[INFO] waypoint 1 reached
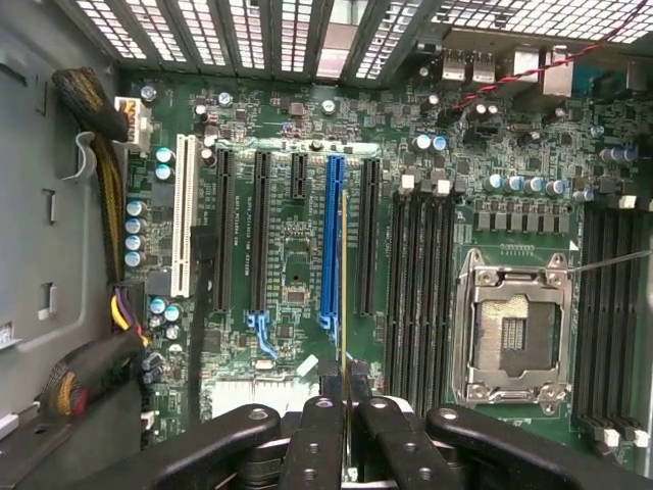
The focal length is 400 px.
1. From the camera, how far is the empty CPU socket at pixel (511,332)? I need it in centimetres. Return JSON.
{"answer_cm": 24.8}
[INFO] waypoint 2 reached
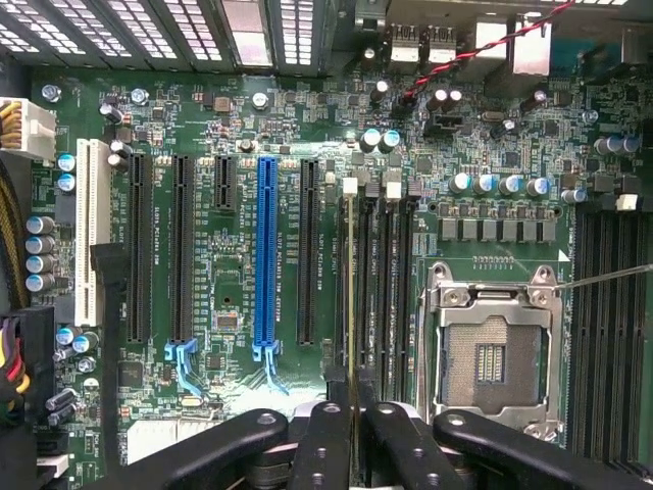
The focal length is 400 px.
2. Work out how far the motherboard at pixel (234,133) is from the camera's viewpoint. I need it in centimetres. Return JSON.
{"answer_cm": 19.9}
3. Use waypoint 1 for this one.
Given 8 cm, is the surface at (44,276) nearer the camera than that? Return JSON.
{"answer": false}
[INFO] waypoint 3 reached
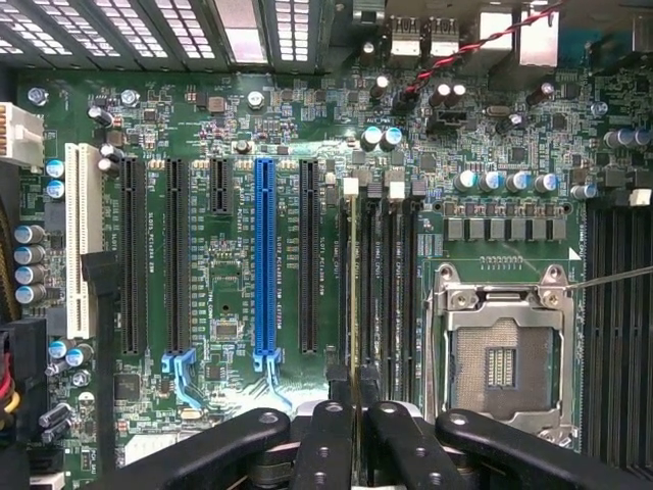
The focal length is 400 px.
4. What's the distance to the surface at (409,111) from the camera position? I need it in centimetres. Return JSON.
{"answer_cm": 19.6}
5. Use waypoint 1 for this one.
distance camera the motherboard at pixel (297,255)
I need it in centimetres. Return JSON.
{"answer_cm": 23.4}
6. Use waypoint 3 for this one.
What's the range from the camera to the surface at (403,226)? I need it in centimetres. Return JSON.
{"answer_cm": 19.5}
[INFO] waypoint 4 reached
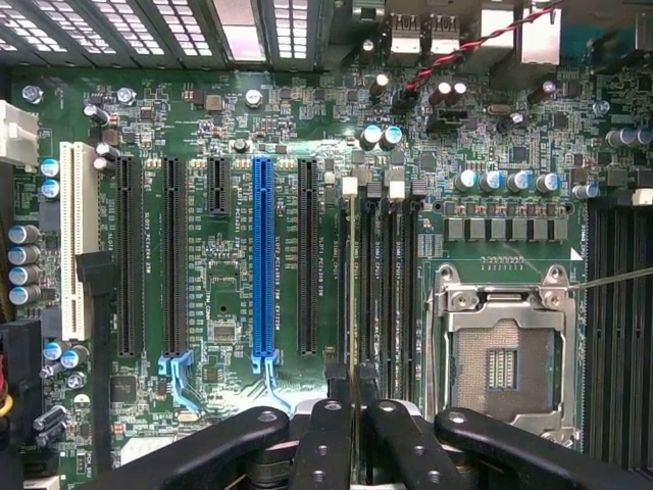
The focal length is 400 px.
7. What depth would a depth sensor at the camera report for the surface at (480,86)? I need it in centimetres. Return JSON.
{"answer_cm": 19.5}
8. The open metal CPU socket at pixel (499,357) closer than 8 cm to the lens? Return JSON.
{"answer": false}
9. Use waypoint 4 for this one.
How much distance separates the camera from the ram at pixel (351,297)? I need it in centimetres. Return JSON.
{"answer_cm": 17.9}
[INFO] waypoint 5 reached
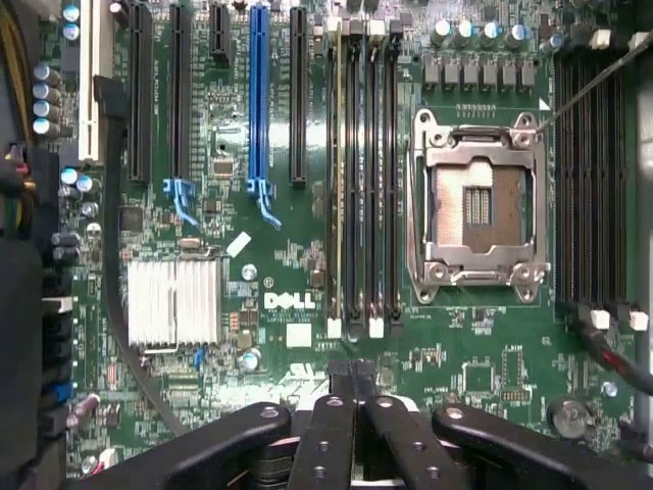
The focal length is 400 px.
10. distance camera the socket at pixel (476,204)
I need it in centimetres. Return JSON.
{"answer_cm": 21.4}
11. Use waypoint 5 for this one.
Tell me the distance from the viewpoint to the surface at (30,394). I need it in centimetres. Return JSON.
{"answer_cm": 17.6}
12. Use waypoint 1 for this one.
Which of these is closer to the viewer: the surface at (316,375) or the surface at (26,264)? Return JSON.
{"answer": "surface at (26,264)"}
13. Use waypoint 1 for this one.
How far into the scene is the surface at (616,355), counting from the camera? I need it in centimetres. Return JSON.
{"answer_cm": 25.5}
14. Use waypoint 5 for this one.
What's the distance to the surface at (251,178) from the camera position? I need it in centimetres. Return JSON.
{"answer_cm": 20.2}
